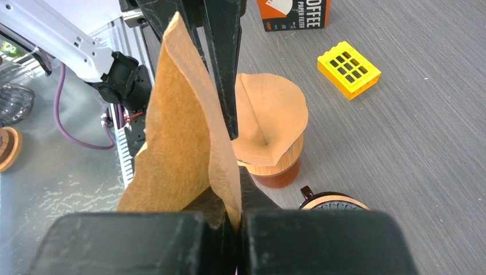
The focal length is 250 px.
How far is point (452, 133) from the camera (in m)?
0.408
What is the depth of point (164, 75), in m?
0.080
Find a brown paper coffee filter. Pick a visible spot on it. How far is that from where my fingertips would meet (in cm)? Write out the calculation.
Where the fingertips would meet: at (234, 170), depth ≈ 14.9 cm
Brown paper coffee filter: at (272, 113), depth ≈ 28.7 cm
Forward = object depth - fingertip depth = 28.7 - 14.9 = 13.8 cm
Right of the fingertips ≈ 4.1 cm
Down from the fingertips ≈ -5.0 cm
Straight-line distance = sqrt(forward^2 + right^2 + down^2) = sqrt(13.8^2 + 4.1^2 + (-5.0)^2) = 15.2 cm
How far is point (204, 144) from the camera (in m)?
0.097
